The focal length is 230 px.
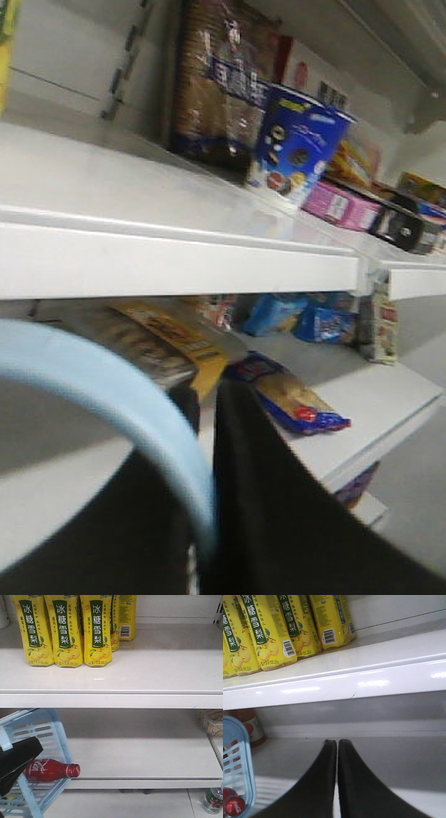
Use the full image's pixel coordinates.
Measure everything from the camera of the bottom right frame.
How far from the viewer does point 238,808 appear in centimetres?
45.8

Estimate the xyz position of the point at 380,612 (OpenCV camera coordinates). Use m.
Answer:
(0.110, -0.224, 0.539)

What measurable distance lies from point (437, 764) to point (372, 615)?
380mm

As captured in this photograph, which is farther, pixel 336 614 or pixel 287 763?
pixel 287 763

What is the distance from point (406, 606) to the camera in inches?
20.13

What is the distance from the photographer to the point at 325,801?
0.216 ft

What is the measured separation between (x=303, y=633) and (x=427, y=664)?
290 millimetres

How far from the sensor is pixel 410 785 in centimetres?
48.4

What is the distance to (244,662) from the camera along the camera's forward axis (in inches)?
16.76

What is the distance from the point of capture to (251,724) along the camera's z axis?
0.841 metres

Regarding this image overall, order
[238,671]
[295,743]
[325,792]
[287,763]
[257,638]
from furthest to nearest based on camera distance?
[295,743]
[287,763]
[238,671]
[257,638]
[325,792]

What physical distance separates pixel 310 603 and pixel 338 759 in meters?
0.441

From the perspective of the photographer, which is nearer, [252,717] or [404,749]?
[404,749]

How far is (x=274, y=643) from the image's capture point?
1.290ft

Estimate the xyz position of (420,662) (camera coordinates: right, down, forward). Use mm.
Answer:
(84, -43, 220)

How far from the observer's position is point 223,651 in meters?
0.447

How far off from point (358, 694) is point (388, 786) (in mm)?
322

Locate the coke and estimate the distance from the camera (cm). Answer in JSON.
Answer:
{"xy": [223, 803], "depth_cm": 47.0}
